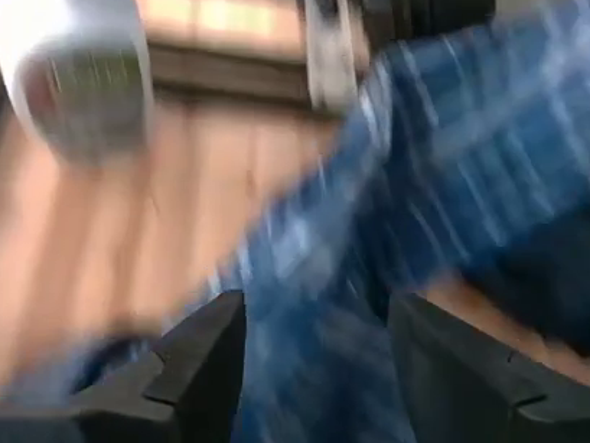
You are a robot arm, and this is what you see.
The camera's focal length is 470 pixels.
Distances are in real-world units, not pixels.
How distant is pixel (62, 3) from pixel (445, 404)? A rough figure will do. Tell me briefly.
That's roughly 14 inches.
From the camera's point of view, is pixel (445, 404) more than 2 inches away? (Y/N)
Y.
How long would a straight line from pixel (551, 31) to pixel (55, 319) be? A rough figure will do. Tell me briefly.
Just about 15 inches.
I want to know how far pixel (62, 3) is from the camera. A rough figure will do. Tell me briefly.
Looks like 12 inches.
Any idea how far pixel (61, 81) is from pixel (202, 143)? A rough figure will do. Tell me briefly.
My estimate is 6 inches.
